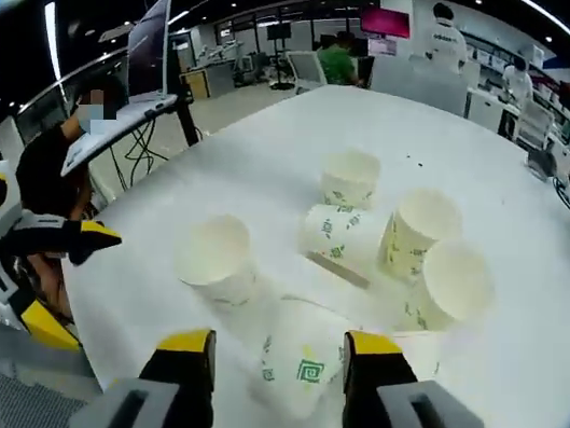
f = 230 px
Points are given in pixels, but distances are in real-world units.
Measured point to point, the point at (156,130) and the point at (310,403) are 375.0 centimetres apart.
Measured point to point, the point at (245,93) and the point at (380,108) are 388.6 centimetres apart.
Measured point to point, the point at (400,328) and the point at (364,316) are 4.1 centimetres apart.
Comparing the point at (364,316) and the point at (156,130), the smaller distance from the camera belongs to the point at (364,316).
